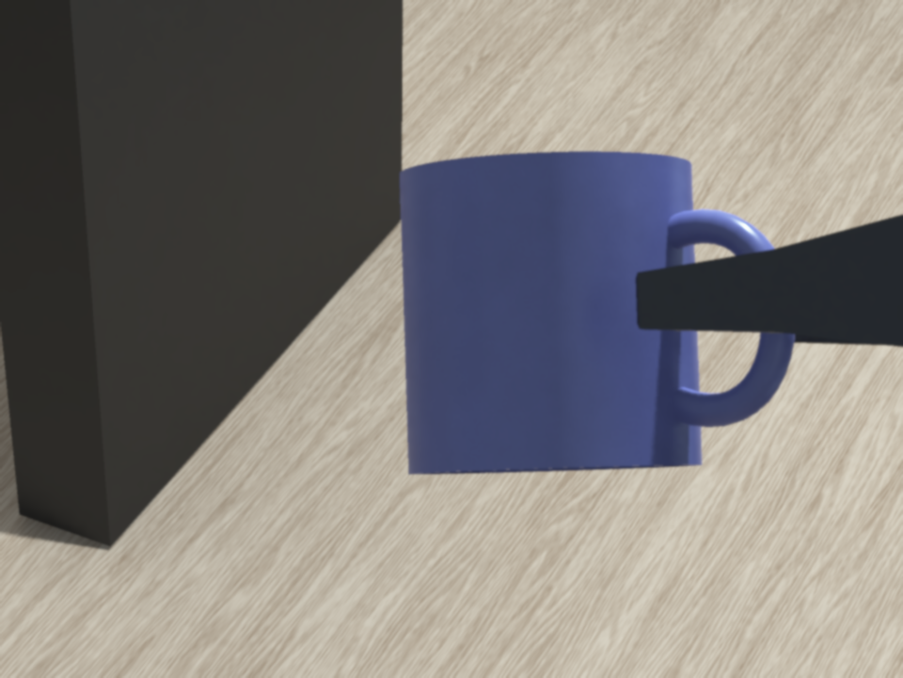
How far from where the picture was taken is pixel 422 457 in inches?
33.10

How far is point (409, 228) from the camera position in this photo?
849 millimetres

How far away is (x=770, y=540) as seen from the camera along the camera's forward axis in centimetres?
209.6

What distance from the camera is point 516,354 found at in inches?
32.28

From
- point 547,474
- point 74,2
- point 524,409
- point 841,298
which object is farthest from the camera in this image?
point 547,474

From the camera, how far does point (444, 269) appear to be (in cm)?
83.3

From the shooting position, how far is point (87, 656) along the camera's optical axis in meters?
1.987

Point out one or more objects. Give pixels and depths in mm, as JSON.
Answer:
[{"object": "mug", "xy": [559, 314], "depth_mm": 819}]

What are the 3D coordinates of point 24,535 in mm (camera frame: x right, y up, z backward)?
(-310, -142, -2088)

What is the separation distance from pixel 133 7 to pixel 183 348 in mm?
311

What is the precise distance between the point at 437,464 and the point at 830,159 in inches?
67.29

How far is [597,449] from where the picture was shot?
81.8 cm

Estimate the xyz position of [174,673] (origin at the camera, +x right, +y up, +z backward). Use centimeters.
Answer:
(-19.0, -23.0, -197.5)

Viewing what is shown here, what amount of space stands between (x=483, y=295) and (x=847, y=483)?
4.463 feet

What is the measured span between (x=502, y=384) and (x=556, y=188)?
58 mm

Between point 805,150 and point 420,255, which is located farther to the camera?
point 805,150

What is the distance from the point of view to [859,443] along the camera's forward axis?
2.187 meters

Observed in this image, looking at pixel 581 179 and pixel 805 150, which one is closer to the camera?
pixel 581 179
